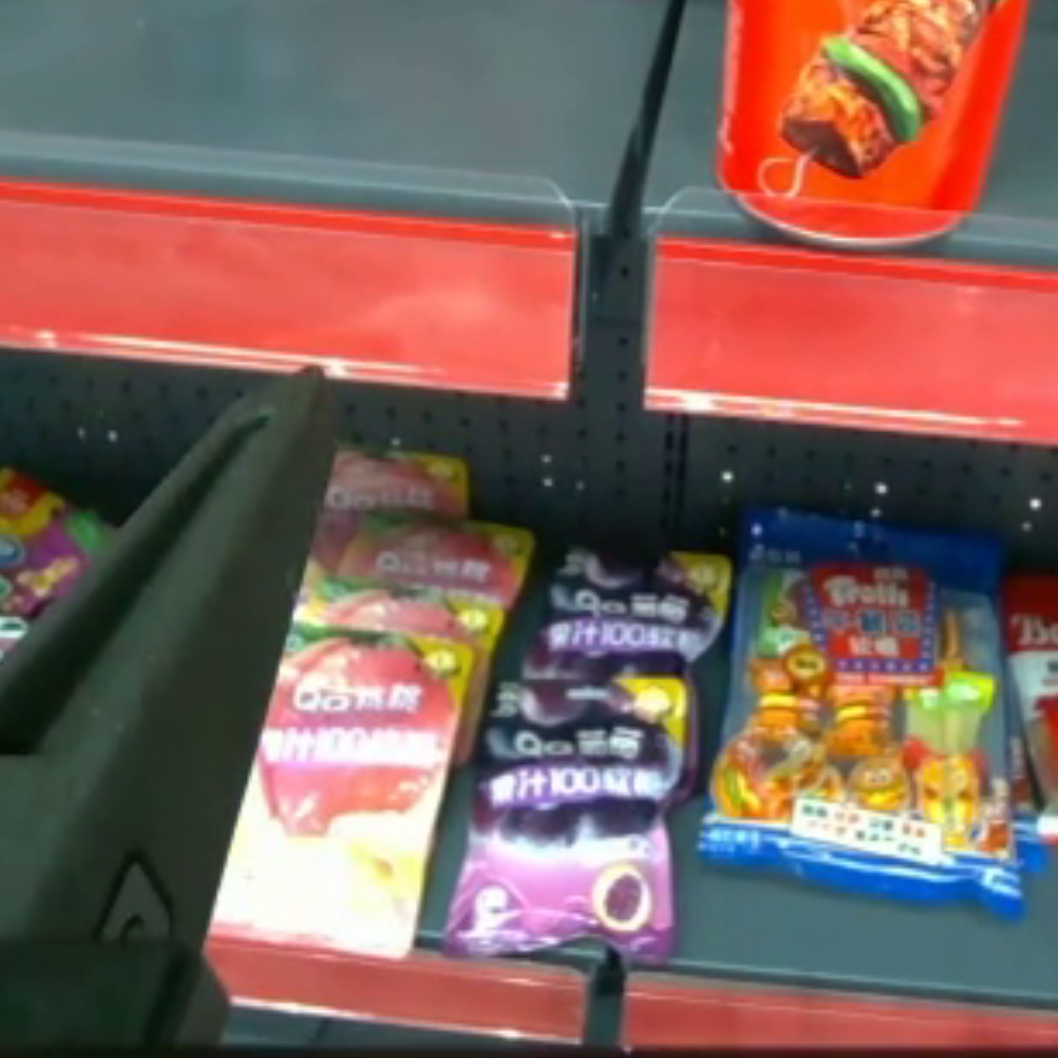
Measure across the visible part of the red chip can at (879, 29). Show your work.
Actual size ≈ 6.1 cm
Edges: (727, 19), (1019, 40)
Size in the image = √((1019 - 727)² + (40 - 19)²) = 293 px
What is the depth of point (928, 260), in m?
0.25
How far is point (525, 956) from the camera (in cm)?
52.5
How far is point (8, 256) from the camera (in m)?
0.27
